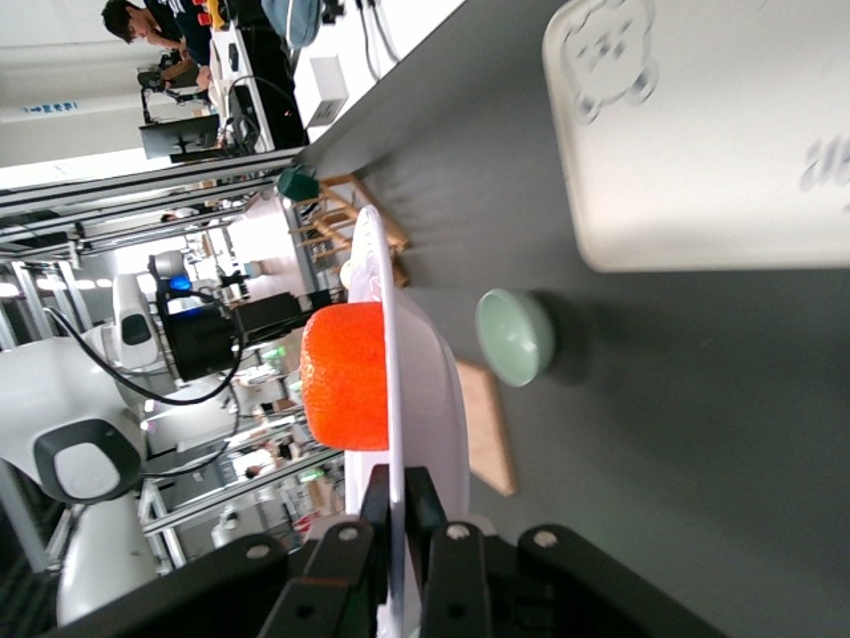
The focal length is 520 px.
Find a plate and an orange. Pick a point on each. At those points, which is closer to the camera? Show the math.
Plate: at (424, 386), depth: about 17.1 cm
Orange: at (347, 376), depth: about 19.7 cm
Depths: 17.1 < 19.7
Answer: plate
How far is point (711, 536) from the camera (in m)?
0.53
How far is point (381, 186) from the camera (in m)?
1.05
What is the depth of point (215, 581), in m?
0.10
